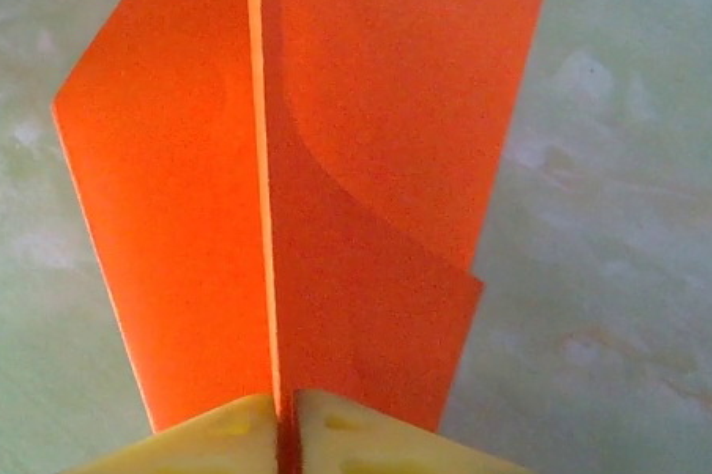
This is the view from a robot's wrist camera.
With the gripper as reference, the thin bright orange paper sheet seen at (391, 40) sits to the right.
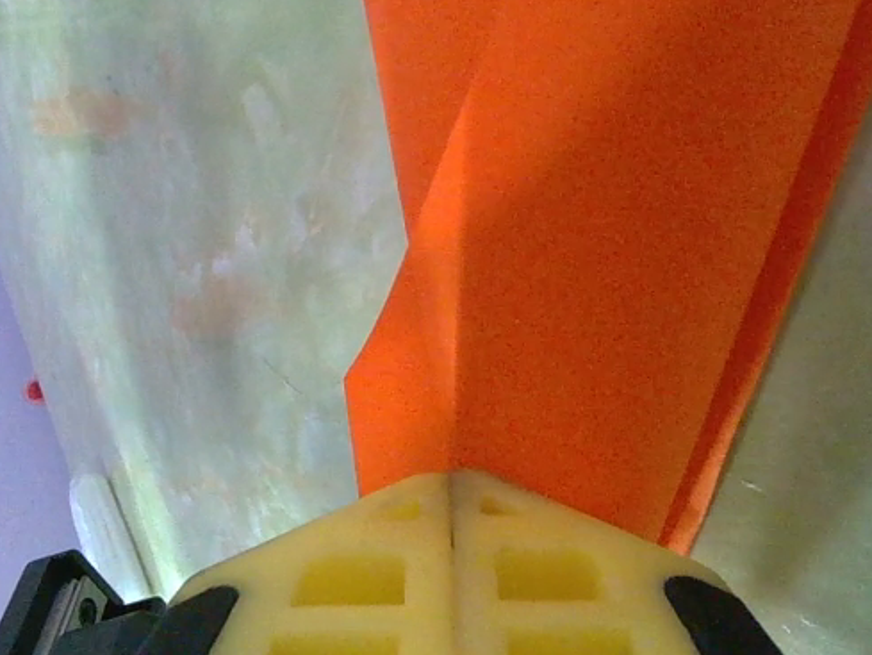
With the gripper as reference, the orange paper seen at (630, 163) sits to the right.
